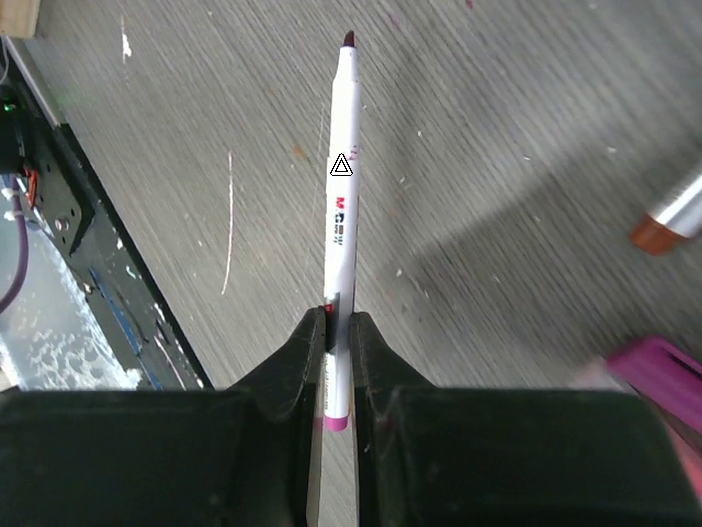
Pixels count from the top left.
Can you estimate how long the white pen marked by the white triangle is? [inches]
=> About 5 inches.
